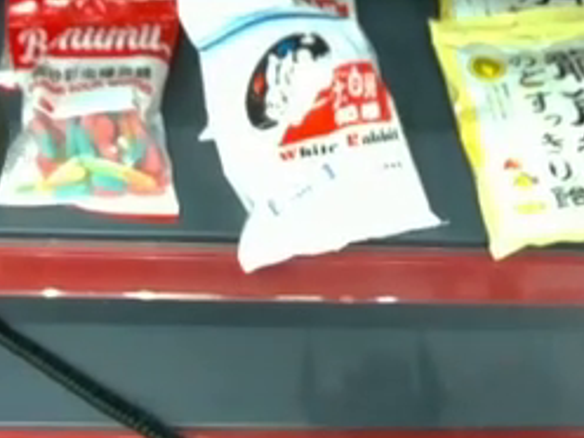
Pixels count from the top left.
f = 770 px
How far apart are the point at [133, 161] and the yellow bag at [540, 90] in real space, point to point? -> 28.7 cm
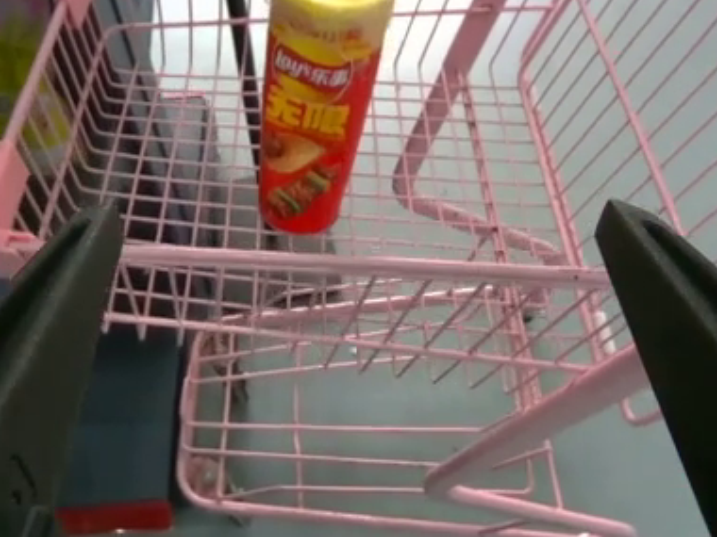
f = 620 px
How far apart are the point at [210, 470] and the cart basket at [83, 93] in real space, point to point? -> 59.3 cm
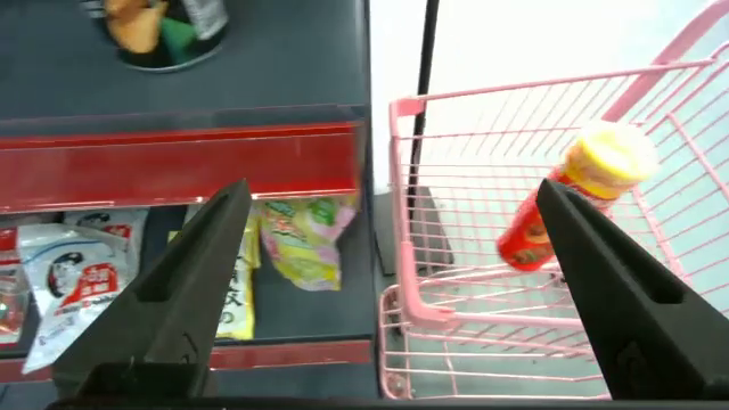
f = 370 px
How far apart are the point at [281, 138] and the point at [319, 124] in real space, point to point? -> 1.9 cm
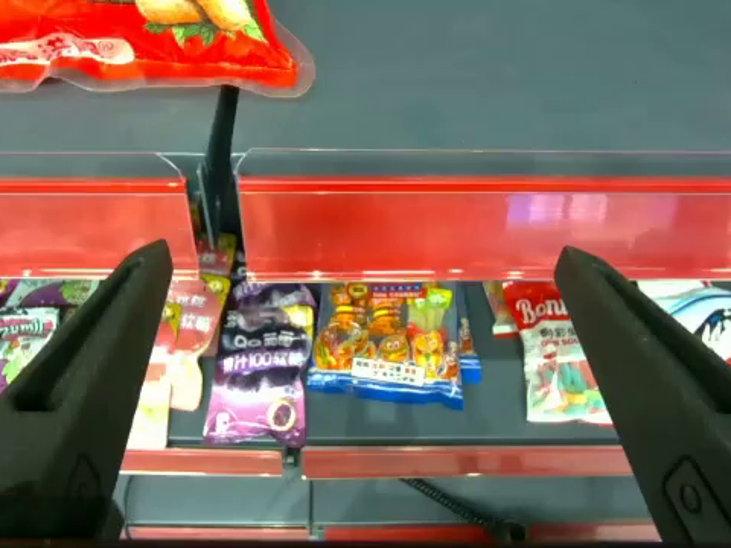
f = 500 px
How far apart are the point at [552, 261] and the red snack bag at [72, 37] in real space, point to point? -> 19.9 cm
